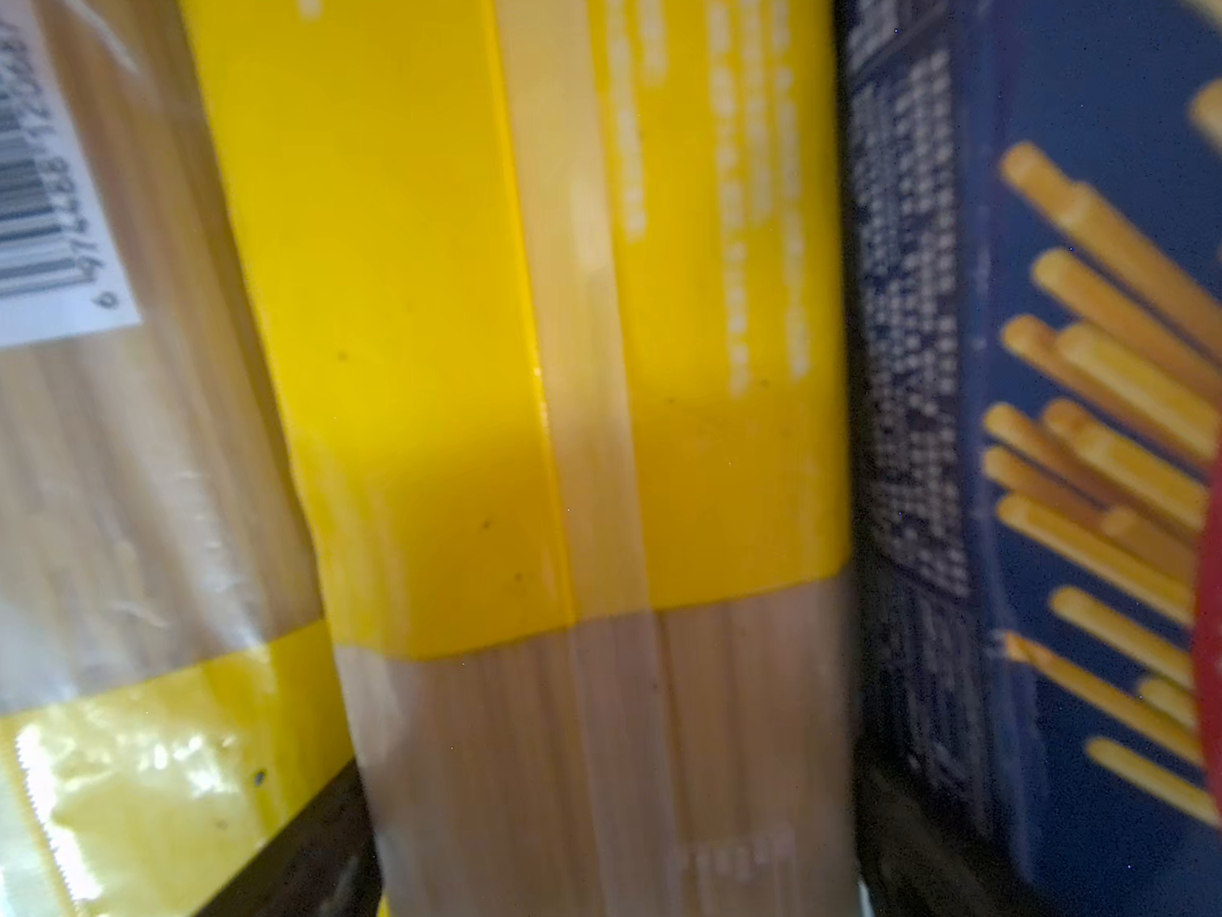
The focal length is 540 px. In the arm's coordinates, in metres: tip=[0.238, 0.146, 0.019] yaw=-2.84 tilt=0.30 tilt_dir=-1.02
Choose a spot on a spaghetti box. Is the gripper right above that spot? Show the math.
Spaghetti box: at (1138, 155)
Where the gripper would land: (607, 770)
Error right in the picture: about 0.051 m
Error up in the picture: about 0.084 m
Picture right, in the arm's axes = (cos(yaw), sin(yaw)) = (cos(-2.84), sin(-2.84)) = (-0.955, -0.297)
Picture up, in the arm's axes = (-sin(yaw), cos(yaw)) = (0.297, -0.955)
Move = error right * picture right + error up * picture up = 0.051 * (-0.955, -0.297) + 0.084 * (0.297, -0.955) = (-0.024, -0.095) m
Target = tip + move = (0.238, 0.146) + (-0.024, -0.095) = (0.214, 0.051) m
Length of the move = sqrt((-0.024)^2 + (-0.095)^2) = 0.098 m
Lined up (within 0.02 m)? 0.098 >= 0.02, so no
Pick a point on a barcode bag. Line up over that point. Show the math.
Barcode bag: at (107, 729)
Where the gripper would land: (607, 770)
Error right in the picture: about -0.071 m
Error up in the picture: about 0.017 m
Picture right, in the arm's axes = (cos(yaw), sin(yaw)) = (cos(-2.84), sin(-2.84)) = (-0.955, -0.297)
Picture up, in the arm's axes = (-sin(yaw), cos(yaw)) = (0.297, -0.955)
Move = error right * picture right + error up * picture up = -0.071 * (-0.955, -0.297) + 0.017 * (0.297, -0.955) = (0.073, 0.005) m
Target = tip + move = (0.238, 0.146) + (0.073, 0.005) = (0.311, 0.151) m
Length of the move = sqrt(0.073^2 + 0.005^2) = 0.073 m
Lined up before moving (within 0.02 m)? 0.073 >= 0.02, so no
